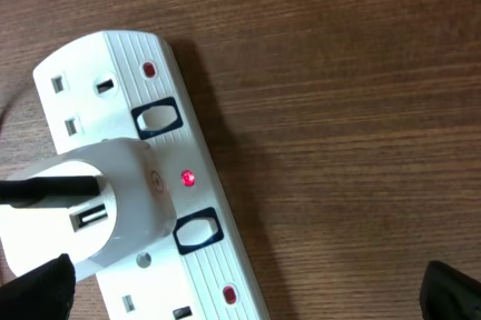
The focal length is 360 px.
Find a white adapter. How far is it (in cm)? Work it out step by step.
Pixel: (99, 230)
Opposite edges: (2, 242), (163, 182)
Size in the image = √((163 − 2)² + (242 − 182)²) = 172 px
Real size ≈ 6.4 cm
Distance = focal length × real size / size in the image = 360 × 6.4 / 172 = 13.4 cm
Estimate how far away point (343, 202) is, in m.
0.168
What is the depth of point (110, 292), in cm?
16.3
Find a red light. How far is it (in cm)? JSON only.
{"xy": [188, 176], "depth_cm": 16.5}
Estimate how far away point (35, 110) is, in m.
0.206
